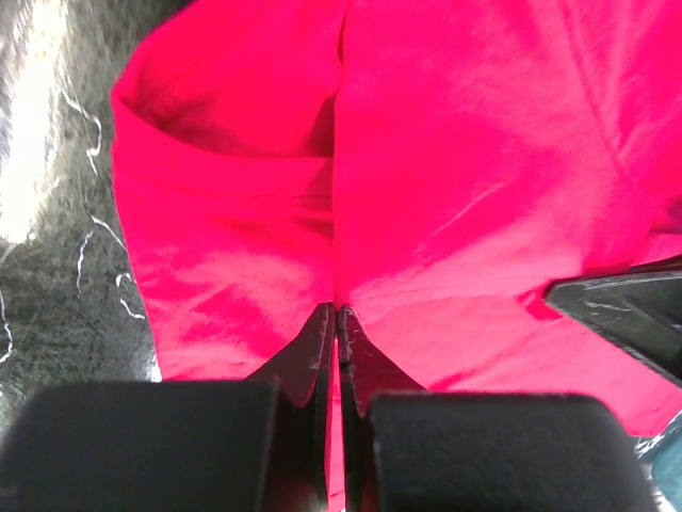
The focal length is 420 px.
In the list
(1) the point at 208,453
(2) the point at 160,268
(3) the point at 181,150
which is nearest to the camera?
(1) the point at 208,453

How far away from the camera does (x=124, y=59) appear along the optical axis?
0.404 feet

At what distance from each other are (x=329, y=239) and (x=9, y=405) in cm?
14.8

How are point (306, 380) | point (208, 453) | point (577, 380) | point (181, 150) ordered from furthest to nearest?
point (577, 380)
point (181, 150)
point (306, 380)
point (208, 453)

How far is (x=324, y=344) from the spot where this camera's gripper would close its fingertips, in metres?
0.047

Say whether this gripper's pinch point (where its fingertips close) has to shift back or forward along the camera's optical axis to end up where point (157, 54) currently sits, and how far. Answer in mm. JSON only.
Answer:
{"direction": "back", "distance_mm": 28}

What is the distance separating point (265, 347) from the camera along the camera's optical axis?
19.7 centimetres

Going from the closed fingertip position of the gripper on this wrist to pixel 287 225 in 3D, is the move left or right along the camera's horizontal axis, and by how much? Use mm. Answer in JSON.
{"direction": "left", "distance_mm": 21}

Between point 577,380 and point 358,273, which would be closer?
point 358,273

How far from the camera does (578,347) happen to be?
12.58 inches

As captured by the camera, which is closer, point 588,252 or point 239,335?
point 239,335

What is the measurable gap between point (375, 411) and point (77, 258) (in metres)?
0.151

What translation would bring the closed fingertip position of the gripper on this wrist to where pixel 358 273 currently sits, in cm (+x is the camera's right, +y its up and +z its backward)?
(0.9, 1.3, -3.2)

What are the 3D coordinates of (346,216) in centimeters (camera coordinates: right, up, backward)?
(0.2, 1.8, -17.2)

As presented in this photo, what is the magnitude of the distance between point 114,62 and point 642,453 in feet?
2.342

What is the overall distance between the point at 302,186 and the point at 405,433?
138mm

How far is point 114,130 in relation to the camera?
133mm

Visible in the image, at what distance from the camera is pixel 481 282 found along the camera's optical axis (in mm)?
211

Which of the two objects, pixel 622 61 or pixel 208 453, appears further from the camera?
pixel 622 61

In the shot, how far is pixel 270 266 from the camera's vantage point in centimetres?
17.5

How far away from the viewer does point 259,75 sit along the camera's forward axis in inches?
5.43

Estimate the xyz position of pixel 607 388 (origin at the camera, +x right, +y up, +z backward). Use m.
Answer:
(0.252, -0.122, -0.390)

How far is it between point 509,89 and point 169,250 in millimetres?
150

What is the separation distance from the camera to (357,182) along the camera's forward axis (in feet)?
0.550

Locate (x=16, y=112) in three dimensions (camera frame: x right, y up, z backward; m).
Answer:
(-0.095, 0.043, -0.120)

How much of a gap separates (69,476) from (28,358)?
0.553 ft

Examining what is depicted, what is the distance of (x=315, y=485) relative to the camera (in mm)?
69
